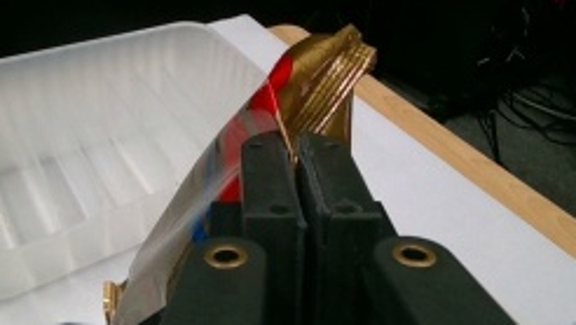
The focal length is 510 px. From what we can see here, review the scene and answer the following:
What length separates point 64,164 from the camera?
40.3 centimetres

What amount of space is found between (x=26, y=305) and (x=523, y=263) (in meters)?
0.349

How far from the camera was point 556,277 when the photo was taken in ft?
1.287

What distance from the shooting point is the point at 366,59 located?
0.148 m

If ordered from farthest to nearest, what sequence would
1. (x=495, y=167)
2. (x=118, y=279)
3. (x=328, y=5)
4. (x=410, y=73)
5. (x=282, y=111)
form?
(x=410, y=73) > (x=328, y=5) > (x=495, y=167) > (x=118, y=279) > (x=282, y=111)

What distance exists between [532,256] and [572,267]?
0.029 m

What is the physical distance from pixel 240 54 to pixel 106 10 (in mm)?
1048

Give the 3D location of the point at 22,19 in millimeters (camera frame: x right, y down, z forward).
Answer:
(-659, -354, 1193)

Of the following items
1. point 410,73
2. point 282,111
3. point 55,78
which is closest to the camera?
point 282,111

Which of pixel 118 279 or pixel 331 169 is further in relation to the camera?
pixel 118 279

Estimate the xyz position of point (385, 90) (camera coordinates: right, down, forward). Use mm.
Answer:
(107, -82, 577)

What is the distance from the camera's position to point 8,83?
1.161 ft

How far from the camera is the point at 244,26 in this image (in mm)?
622

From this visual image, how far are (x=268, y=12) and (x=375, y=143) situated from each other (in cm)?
120.9

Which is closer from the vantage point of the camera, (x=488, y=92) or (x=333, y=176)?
(x=333, y=176)

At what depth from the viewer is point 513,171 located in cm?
157.7

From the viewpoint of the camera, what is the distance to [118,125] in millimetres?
426

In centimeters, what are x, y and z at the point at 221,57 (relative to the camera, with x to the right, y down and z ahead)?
(-5.6, -8.8, 41.8)

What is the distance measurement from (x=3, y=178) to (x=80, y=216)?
0.248ft

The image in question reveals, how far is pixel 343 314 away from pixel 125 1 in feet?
4.544

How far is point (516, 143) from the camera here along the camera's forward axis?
1694 millimetres

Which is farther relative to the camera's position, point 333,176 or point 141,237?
point 141,237

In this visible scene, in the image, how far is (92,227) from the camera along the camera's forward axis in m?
0.308
